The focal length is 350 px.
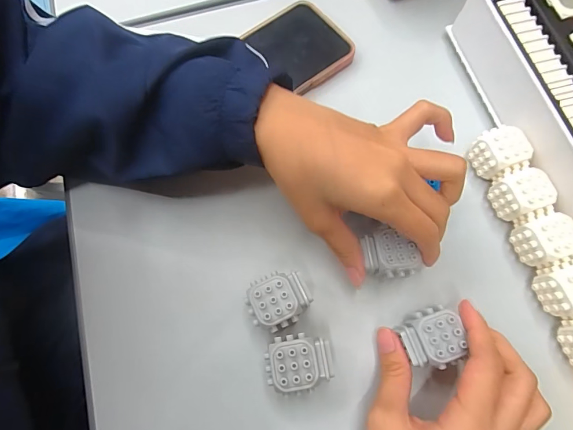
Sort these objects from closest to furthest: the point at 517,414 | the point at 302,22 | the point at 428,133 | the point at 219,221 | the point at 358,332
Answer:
the point at 517,414, the point at 428,133, the point at 358,332, the point at 219,221, the point at 302,22

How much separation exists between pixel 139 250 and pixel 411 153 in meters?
0.22

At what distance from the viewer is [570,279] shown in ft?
0.79

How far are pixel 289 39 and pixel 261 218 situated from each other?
169 mm

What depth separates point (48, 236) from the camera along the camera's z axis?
0.38m

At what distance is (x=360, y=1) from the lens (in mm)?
362

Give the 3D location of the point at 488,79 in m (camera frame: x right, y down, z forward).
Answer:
(0.173, -0.116, 0.304)

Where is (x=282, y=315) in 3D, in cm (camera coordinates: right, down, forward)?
(-0.3, 6.7, 23.5)

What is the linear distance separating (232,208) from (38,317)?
228mm

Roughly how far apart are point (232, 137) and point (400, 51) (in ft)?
0.74

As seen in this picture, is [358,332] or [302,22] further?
[302,22]

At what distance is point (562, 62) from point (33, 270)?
0.50 metres

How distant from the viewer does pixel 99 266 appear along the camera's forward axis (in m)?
0.28

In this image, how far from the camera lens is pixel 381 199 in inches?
7.94

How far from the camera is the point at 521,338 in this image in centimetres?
26.0

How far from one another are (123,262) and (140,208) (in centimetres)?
4.5

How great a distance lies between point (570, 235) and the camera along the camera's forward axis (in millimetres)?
248

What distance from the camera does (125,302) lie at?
0.28m

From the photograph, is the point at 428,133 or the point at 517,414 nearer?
the point at 517,414

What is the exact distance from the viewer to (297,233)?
0.29 metres

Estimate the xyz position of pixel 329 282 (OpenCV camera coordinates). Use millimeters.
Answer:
(33, 53, 277)

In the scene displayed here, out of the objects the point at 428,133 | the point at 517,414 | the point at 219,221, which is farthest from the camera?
the point at 219,221

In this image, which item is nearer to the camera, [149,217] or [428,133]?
[428,133]
